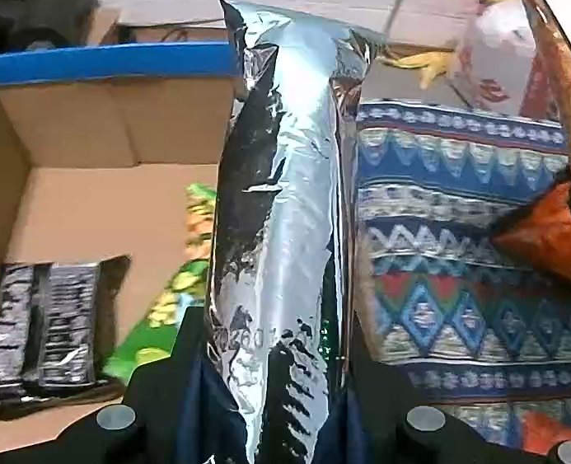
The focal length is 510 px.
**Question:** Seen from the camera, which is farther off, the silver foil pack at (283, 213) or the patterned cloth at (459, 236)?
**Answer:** I'd go with the patterned cloth.

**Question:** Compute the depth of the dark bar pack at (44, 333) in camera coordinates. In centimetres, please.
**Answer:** Looks like 26.4 cm.

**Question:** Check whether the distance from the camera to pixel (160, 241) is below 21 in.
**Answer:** yep

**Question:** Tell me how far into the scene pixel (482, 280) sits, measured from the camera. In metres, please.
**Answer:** About 0.329 m from the camera.

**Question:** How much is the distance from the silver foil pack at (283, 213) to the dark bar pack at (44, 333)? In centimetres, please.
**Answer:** I get 22.3 cm.

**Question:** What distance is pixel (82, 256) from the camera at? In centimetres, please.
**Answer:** About 32.7 cm from the camera.

